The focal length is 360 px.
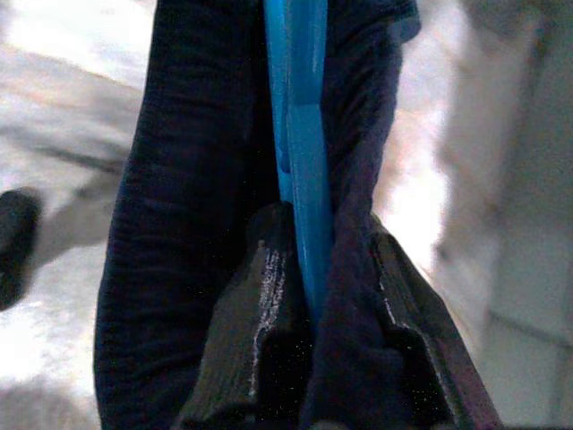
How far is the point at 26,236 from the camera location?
58.8 centimetres

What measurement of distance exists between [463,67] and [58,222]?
87.7 cm

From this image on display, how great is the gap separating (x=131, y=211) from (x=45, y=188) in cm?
61.8

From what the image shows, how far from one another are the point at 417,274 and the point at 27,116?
73.8 centimetres

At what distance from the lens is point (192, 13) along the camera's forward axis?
12.6cm

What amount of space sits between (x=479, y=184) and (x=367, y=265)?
0.860m

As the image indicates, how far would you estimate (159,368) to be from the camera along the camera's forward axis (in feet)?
0.326

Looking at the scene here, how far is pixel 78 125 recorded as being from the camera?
0.629 meters

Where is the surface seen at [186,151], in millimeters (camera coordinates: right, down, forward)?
(-33, -20, 122)

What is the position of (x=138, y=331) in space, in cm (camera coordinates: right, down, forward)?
(-4.1, 3.3, 10.1)

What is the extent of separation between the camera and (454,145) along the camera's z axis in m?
0.803

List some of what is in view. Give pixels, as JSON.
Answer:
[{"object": "blue hanger", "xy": [301, 134]}]

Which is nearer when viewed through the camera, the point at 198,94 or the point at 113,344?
the point at 113,344

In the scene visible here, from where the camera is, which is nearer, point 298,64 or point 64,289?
point 298,64

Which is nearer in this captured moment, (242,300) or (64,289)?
(242,300)

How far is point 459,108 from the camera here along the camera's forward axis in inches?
31.80

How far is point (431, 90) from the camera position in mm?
795

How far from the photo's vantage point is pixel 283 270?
2.63 inches
